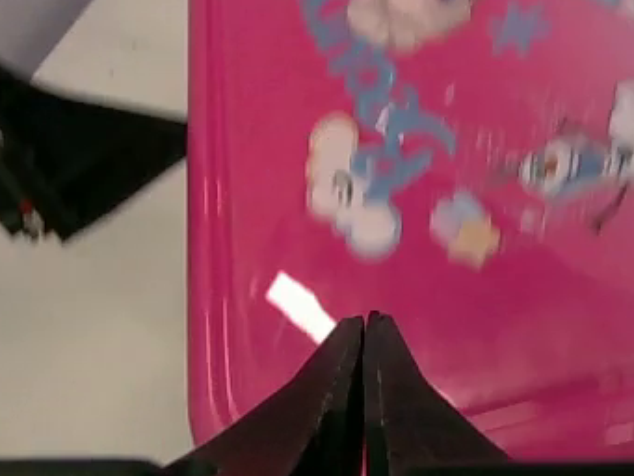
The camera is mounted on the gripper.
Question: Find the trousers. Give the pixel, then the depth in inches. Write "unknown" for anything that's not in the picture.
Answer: unknown

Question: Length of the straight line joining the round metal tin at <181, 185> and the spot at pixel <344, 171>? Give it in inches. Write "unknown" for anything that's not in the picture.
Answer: unknown

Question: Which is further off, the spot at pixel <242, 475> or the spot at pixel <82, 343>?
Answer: the spot at pixel <82, 343>

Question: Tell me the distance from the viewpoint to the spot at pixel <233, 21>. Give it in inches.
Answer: 13.3 in

